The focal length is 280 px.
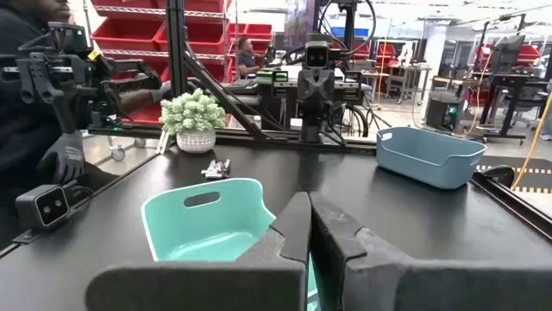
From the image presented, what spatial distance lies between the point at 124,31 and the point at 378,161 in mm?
3337

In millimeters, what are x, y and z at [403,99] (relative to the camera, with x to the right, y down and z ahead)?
(1993, -927, 4492)

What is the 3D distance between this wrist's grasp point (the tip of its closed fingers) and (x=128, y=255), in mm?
349

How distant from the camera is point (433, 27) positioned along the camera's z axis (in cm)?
428.4

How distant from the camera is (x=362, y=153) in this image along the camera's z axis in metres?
0.750

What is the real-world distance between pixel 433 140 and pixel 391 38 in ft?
14.555

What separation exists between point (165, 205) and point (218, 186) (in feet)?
0.225

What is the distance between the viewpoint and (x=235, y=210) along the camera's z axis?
384 millimetres

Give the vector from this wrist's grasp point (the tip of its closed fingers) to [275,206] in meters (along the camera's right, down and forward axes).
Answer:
(-0.016, 0.065, 0.366)

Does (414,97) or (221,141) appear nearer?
(221,141)

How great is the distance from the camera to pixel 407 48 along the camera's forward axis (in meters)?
4.376

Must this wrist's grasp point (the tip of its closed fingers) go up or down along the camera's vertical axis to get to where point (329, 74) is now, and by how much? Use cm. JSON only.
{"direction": "up", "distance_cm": 18.5}

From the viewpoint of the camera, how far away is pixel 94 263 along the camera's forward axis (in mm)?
351

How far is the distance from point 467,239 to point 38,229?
2.051 feet

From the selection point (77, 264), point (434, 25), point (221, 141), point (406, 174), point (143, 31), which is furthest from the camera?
point (434, 25)

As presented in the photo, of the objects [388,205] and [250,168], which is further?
[250,168]

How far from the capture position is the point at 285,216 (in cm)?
8.3

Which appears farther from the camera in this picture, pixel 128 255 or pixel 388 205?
pixel 388 205

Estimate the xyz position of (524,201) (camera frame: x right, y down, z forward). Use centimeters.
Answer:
(44.7, 8.0, 50.5)

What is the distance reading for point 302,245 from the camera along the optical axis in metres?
0.066

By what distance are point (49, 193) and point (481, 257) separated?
1.966 feet

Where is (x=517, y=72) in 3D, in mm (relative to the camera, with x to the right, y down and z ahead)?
(3240, -1151, 3781)

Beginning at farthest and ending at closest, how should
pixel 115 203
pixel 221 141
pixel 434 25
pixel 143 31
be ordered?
pixel 434 25
pixel 143 31
pixel 221 141
pixel 115 203

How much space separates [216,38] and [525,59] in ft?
13.798

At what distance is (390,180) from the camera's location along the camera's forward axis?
592 millimetres

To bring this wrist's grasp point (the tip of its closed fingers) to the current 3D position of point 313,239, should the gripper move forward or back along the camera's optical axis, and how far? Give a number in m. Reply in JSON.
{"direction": "back", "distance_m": 0.021}

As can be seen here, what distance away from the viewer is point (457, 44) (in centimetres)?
420.5
